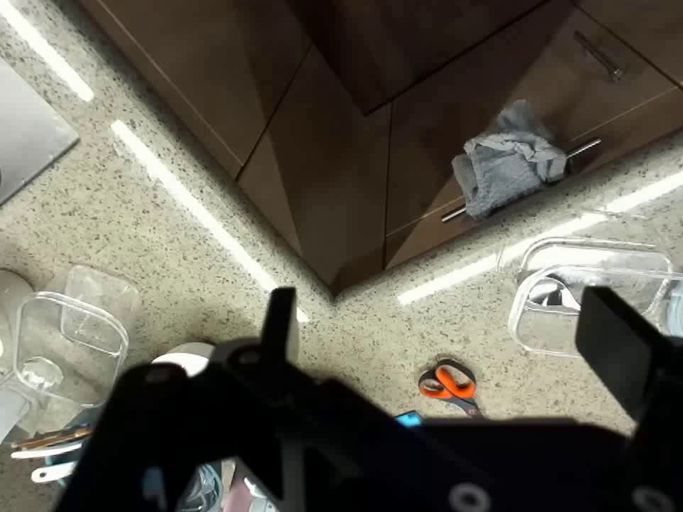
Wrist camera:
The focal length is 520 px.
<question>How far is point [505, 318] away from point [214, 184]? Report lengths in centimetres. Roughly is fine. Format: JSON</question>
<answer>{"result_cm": 38}</answer>
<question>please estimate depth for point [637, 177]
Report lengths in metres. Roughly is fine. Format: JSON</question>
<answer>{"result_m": 0.52}</answer>
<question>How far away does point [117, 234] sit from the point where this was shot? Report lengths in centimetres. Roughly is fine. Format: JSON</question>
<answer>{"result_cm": 63}</answer>
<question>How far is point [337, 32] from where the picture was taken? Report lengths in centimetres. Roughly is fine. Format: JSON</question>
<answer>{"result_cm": 124}</answer>
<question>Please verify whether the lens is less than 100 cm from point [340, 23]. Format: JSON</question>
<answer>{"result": false}</answer>
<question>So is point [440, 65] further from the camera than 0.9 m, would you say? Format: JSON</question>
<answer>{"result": true}</answer>
